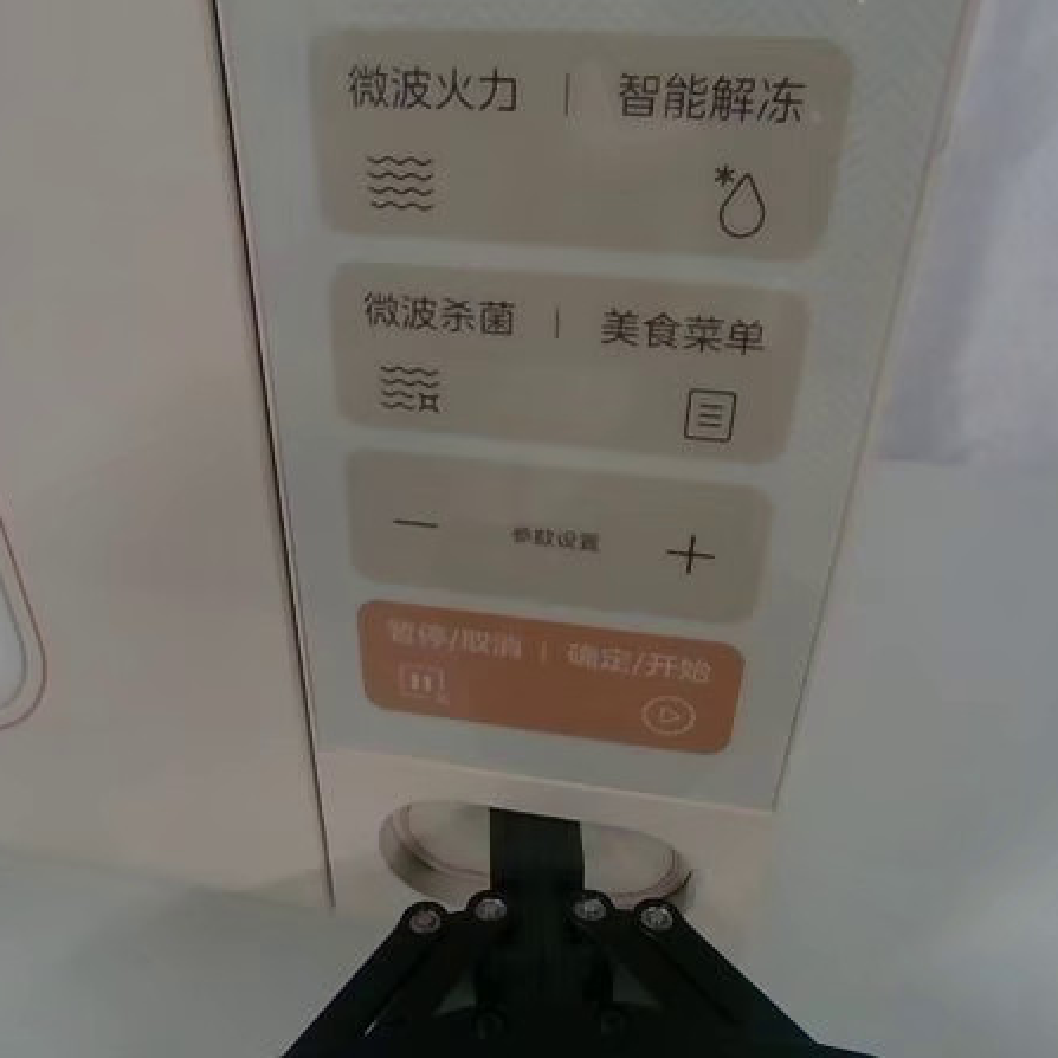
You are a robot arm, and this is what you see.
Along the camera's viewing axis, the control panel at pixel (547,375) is 12 cm out.
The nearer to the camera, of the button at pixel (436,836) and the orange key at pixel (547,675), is the orange key.
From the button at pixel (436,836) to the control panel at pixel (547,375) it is 10 cm.
